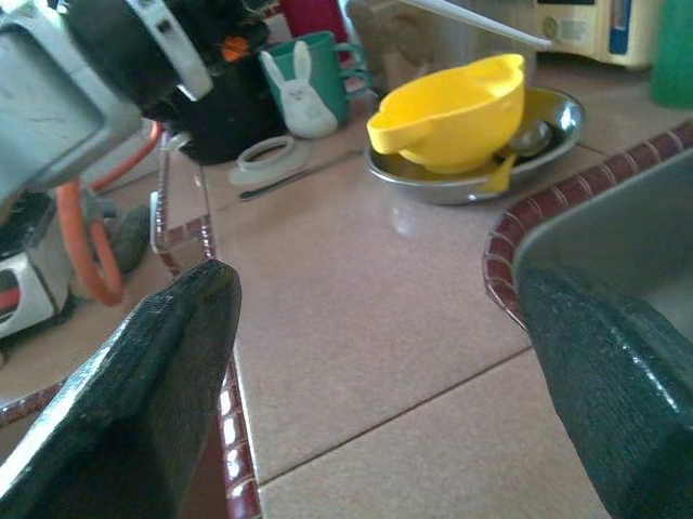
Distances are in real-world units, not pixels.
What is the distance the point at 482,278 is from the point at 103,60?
21.0 centimetres

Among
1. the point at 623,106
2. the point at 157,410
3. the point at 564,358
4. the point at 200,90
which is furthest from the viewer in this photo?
the point at 623,106

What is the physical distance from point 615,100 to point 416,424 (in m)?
0.323

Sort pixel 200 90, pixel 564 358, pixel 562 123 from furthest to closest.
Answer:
pixel 562 123 > pixel 200 90 > pixel 564 358

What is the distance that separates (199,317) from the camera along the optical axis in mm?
75

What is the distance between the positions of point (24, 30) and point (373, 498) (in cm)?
22.0

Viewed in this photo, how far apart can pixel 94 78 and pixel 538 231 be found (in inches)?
10.10

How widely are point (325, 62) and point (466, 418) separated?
14.69 inches

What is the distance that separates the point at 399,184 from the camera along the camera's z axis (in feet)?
1.002

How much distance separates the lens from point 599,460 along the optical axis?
0.231 feet

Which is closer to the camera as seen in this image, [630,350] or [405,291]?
[630,350]

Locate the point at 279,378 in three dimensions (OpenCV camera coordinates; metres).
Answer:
(-0.037, 0.068, 0.232)

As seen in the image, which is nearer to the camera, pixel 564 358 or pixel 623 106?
pixel 564 358

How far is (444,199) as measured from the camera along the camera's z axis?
0.297m

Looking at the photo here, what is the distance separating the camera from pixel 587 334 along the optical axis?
0.238 feet

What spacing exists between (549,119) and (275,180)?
0.822 feet

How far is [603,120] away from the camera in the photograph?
1.113 feet

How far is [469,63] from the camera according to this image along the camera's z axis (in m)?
0.411

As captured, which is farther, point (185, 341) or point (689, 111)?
point (689, 111)

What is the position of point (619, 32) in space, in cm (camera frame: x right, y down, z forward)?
(21.8, -17.7, 34.9)

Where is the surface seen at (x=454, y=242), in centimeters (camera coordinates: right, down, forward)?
(6.7, -0.6, 27.8)

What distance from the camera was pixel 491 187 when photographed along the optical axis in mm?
282

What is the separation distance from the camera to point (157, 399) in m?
0.060
